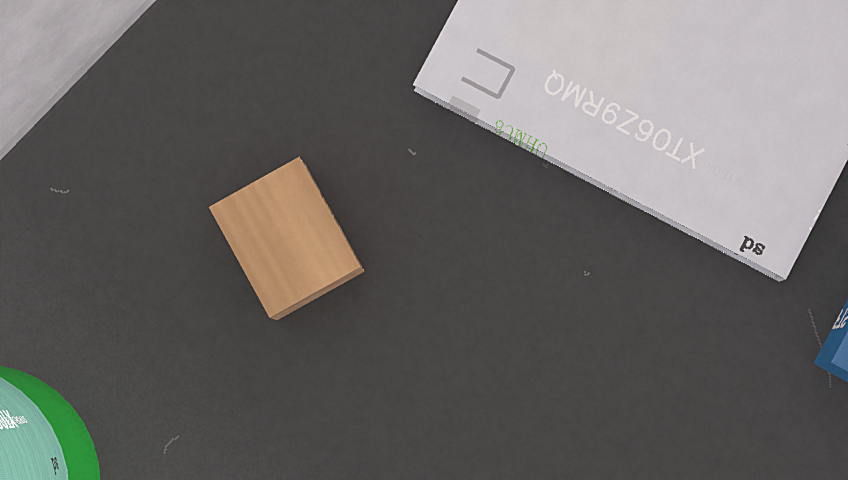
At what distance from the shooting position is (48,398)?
485mm

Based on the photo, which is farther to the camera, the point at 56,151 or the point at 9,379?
the point at 56,151

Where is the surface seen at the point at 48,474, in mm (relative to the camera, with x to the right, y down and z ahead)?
(-102, 64, 441)

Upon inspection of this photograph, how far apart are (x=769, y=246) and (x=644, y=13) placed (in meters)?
0.081

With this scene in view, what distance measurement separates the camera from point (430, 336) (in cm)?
50.2

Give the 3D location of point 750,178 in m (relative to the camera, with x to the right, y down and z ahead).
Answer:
(0.099, -0.019, 0.492)

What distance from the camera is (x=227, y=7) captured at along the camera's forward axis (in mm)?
513

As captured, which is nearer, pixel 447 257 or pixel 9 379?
pixel 9 379

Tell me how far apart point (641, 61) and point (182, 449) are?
18.5cm

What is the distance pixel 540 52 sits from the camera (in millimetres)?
498

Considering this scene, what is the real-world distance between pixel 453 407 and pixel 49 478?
127 millimetres

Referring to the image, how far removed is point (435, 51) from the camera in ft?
1.635

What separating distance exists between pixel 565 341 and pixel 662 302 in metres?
0.032

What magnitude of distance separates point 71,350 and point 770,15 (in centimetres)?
24.0

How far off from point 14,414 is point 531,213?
0.169 metres

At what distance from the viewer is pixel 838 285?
0.500 m

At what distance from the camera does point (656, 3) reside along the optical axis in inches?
19.60

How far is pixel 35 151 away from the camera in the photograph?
511 millimetres

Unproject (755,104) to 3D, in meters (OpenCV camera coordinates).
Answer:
(0.101, -0.041, 0.494)

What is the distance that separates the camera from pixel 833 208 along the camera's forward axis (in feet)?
1.649
